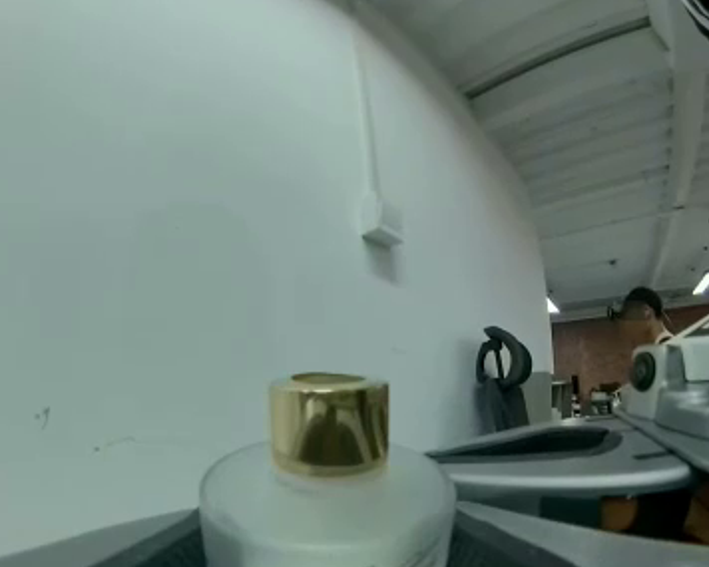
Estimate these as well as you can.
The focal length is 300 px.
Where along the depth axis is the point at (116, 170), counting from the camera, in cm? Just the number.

31.3

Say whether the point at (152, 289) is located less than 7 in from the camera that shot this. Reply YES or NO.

NO

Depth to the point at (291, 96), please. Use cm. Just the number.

57.2

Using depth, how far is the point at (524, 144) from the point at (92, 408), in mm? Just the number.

2795

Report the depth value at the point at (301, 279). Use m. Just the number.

0.468

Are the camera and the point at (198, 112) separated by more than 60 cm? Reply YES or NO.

NO

